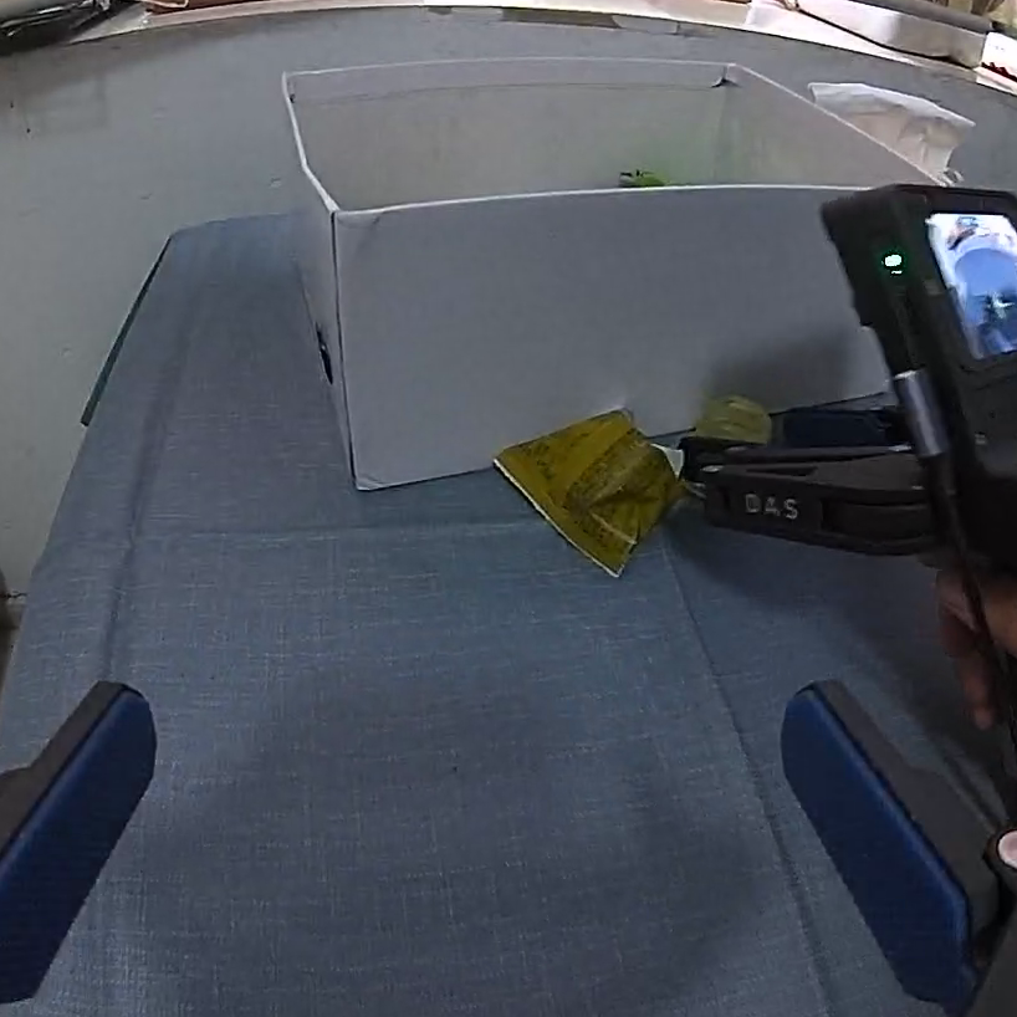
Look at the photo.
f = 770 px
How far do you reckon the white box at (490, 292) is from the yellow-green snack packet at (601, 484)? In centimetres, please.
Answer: Close to 8 centimetres.
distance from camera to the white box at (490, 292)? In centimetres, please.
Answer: Maybe 26 centimetres.
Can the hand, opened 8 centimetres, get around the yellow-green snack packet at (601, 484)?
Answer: Yes.
